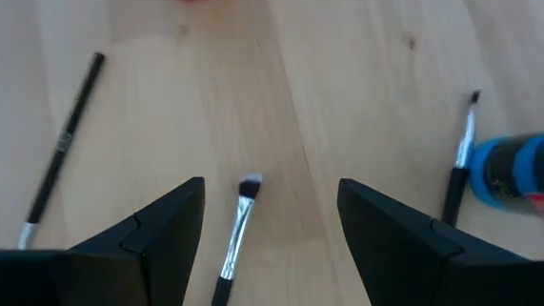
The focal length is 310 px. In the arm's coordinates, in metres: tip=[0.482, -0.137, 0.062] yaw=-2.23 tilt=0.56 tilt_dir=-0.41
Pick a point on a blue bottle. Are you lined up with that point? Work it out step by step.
Blue bottle: at (506, 168)
Going straight down, the gripper lands at: (277, 193)
Offset right in the image ≈ 0.090 m
Offset up in the image ≈ 0.008 m
Image right, in the arm's axes = (cos(yaw), sin(yaw)) = (cos(-2.23), sin(-2.23)) = (-0.612, -0.790)
Image up, in the arm's axes = (-sin(yaw), cos(yaw)) = (0.790, -0.612)
Move = offset right × image right + offset up × image up = 0.090 × (-0.612, -0.790) + 0.008 × (0.790, -0.612) = (-0.049, -0.076) m
Target = tip + move = (0.482, -0.137) + (-0.049, -0.076) = (0.433, -0.213) m
Length of the move = √((-0.049)² + (-0.076)²) = 0.090 m
Lined up (within 0.02 m)? 0.090 ≥ 0.02, so no
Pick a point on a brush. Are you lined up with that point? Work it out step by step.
Brush: at (237, 230)
Going straight down, the gripper lands at: (277, 193)
Offset right in the image ≈ -0.022 m
Offset up in the image ≈ -0.018 m
Image right, in the arm's axes = (cos(yaw), sin(yaw)) = (cos(-2.23), sin(-2.23)) = (-0.612, -0.790)
Image up, in the arm's axes = (-sin(yaw), cos(yaw)) = (0.790, -0.612)
Move = offset right × image right + offset up × image up = -0.022 × (-0.612, -0.790) + (-0.018) × (0.790, -0.612) = (-0.001, 0.028) m
Target = tip + move = (0.482, -0.137) + (-0.001, 0.028) = (0.481, -0.109) m
Length of the move = √((-0.001)² + 0.028²) = 0.028 m
Lined up (within 0.02 m)? 0.028 ≥ 0.02, so no
